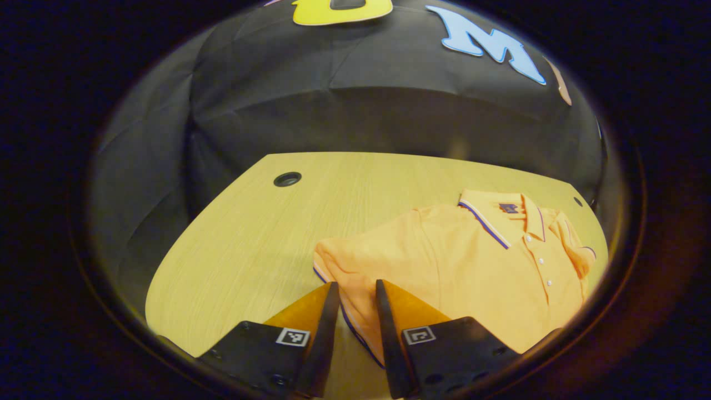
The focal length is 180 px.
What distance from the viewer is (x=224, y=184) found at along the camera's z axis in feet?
1.92

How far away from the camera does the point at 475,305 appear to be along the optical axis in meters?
0.11

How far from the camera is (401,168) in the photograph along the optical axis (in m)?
0.33

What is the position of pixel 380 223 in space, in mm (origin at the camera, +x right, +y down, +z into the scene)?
(31, 28, 219)

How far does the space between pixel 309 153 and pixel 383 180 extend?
0.721 ft

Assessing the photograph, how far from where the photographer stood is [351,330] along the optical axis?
0.365 ft

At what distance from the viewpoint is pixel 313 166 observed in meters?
0.35

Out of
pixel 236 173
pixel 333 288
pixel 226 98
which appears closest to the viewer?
pixel 333 288

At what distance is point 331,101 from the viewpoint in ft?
1.15

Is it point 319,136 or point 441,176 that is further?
point 319,136

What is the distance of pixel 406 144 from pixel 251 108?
0.45 m

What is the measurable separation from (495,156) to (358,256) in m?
0.47

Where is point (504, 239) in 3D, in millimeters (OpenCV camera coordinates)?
(196, 53, 169)

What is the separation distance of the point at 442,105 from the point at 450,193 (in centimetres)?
24.1

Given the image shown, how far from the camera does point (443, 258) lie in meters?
0.16

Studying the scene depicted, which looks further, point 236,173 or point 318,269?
point 236,173

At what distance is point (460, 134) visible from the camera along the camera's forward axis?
0.35 m

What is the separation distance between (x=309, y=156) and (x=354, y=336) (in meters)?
0.40

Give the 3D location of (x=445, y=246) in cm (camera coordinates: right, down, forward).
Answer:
(9.9, 5.4, 17.4)

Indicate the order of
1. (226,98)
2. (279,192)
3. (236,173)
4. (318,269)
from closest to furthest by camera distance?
(318,269)
(279,192)
(226,98)
(236,173)

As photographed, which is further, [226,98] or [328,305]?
[226,98]

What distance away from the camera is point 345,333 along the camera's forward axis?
4.37 inches

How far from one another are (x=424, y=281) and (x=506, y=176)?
0.38m
